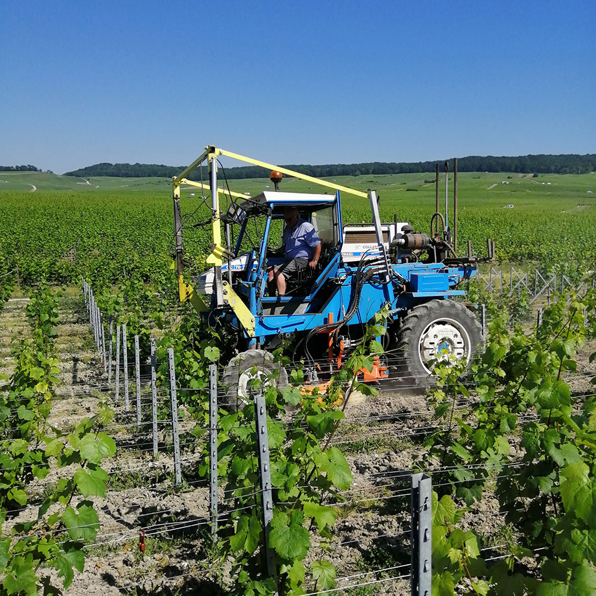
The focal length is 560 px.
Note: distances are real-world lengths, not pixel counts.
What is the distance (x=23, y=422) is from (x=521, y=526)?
4.56m

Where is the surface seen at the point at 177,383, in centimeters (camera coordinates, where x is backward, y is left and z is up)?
(-686, 147, -105)

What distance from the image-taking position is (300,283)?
23.2 ft

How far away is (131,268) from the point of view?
1777cm

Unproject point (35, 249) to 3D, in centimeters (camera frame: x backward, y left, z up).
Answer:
(-2098, 977, 182)

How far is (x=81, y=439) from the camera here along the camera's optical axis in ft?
8.33

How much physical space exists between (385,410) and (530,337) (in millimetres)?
2440

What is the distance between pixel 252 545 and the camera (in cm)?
262

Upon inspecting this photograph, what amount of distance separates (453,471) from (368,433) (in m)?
1.83

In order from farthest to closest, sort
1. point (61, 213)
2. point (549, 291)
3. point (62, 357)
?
point (61, 213) → point (549, 291) → point (62, 357)

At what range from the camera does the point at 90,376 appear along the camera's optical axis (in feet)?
28.9

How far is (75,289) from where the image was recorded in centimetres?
1762

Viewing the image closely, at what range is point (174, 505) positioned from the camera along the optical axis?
4754 mm

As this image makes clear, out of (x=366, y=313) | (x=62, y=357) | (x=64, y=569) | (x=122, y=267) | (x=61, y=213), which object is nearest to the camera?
(x=64, y=569)

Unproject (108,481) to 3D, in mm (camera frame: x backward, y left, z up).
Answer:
(-5184, 1744, -1691)

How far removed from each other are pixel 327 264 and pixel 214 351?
2092mm

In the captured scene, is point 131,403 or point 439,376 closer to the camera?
point 439,376

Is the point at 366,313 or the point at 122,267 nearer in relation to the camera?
the point at 366,313

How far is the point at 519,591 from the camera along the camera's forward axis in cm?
219

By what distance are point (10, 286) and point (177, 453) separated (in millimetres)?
13397

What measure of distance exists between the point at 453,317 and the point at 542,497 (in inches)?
177

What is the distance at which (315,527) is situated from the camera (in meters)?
4.30

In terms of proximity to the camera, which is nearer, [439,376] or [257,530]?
[257,530]
